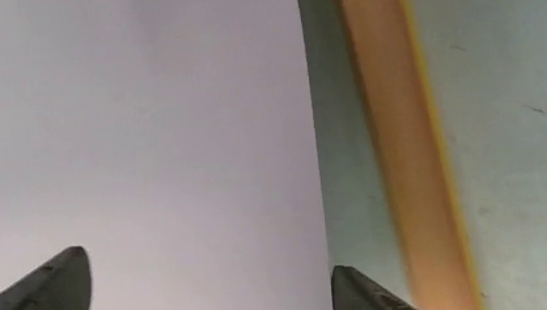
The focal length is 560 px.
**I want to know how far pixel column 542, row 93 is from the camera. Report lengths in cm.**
16.7 centimeters.

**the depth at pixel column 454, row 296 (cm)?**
17.4 centimeters.

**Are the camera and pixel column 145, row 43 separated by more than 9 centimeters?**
Yes.

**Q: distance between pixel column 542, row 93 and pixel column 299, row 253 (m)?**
0.086 meters.

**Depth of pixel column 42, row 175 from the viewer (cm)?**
22.7 centimeters.

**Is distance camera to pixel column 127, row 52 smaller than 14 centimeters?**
No.

